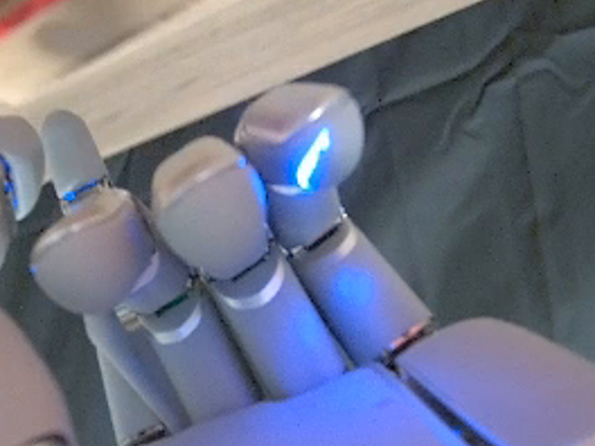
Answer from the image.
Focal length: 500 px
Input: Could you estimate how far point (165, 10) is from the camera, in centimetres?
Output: It's roughly 16.2 centimetres from the lens.
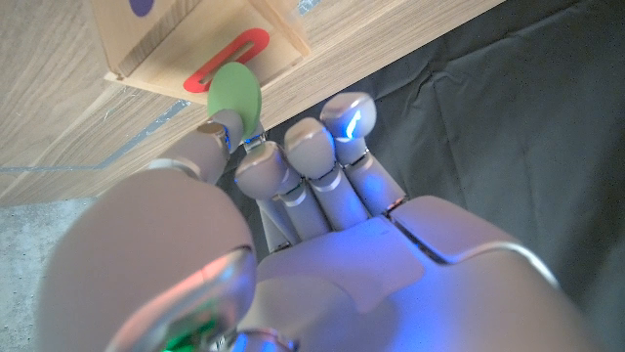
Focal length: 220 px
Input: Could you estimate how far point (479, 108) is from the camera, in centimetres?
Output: It's roughly 40.6 centimetres from the lens.
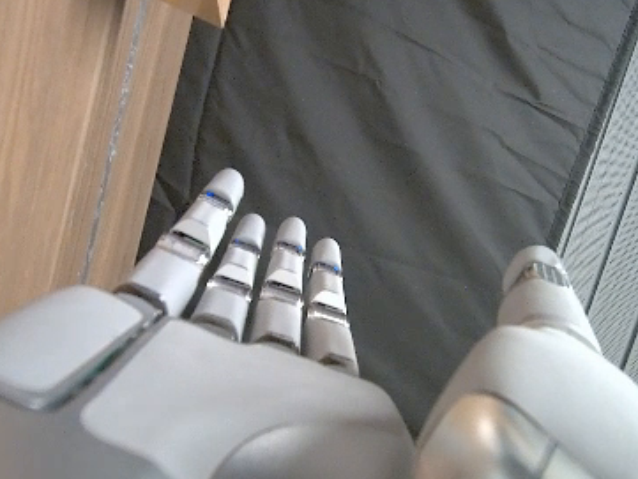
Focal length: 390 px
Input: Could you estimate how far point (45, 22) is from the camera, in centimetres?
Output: It's roughly 24.5 centimetres from the lens.
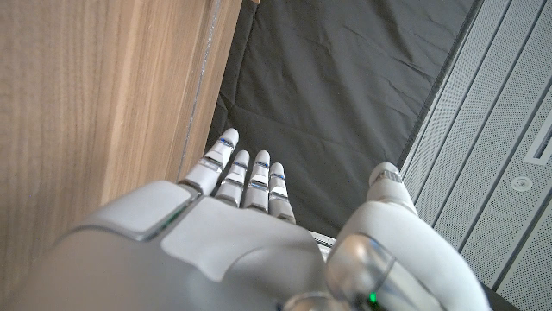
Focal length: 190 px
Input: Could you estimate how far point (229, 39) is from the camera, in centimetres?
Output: It's roughly 61.1 centimetres from the lens.
